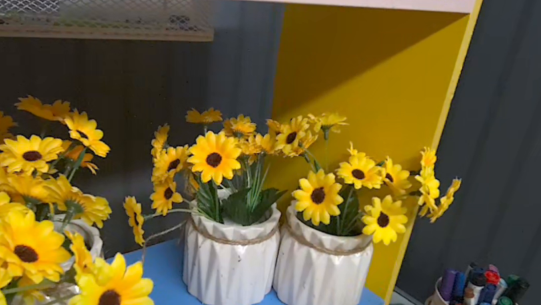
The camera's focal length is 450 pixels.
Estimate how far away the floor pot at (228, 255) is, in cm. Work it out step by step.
Actual size ≈ 8.6 cm
Edges: (183, 258), (276, 258)
Size in the image = 276 - 183 = 93 px
Distance from the camera = focal length · actual size / size in the image = 450 · 8.6 / 93 = 41.6 cm
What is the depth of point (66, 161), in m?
0.318
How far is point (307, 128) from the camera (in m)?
0.405
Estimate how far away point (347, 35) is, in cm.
42.7
